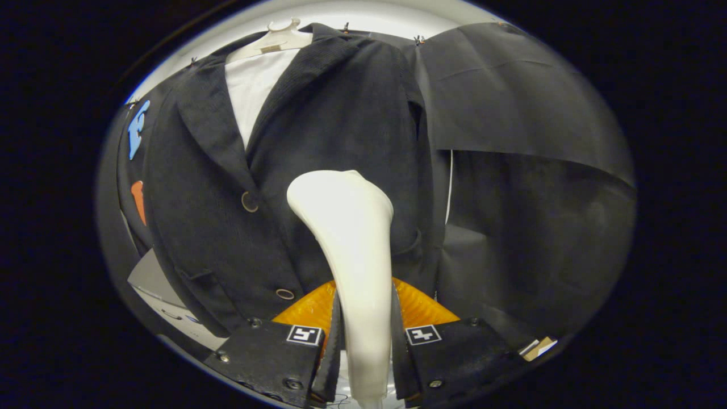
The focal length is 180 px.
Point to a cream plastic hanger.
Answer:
(272, 42)

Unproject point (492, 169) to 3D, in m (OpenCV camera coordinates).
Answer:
(0.433, -0.148, 0.519)

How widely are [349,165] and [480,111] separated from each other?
1.826ft

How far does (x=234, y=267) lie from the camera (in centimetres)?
15.1

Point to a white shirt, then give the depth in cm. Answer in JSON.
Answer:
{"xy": [253, 91], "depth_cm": 12.9}

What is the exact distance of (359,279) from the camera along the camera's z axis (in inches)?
4.25

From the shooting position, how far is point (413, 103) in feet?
0.65

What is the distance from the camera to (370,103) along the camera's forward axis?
177mm

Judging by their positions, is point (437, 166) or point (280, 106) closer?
point (280, 106)

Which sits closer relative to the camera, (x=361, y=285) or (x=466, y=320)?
(x=466, y=320)

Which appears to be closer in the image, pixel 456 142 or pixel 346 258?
pixel 346 258

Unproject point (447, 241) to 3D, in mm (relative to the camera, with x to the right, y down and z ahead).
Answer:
(365, 187, 783)

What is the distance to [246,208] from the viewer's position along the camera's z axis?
0.496 ft

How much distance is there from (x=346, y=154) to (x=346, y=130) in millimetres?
30

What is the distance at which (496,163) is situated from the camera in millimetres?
499

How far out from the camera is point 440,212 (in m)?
0.77

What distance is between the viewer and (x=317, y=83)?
0.15 metres

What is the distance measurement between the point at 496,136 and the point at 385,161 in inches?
18.79

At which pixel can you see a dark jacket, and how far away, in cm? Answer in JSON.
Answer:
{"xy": [318, 142], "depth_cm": 16.7}

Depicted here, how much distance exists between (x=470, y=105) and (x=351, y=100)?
0.54 m
